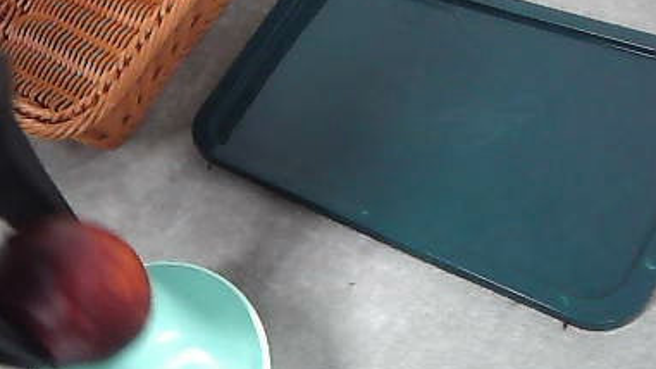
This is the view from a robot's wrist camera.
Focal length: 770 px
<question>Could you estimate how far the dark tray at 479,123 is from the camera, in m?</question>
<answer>Around 0.417 m.</answer>
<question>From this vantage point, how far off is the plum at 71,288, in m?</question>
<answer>Approximately 0.262 m.</answer>
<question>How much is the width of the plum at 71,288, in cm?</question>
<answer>Around 5.4 cm across.</answer>
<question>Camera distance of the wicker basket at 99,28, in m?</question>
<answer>It's roughly 0.526 m from the lens.</answer>
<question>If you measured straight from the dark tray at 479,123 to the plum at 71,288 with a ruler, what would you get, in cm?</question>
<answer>25.9 cm</answer>
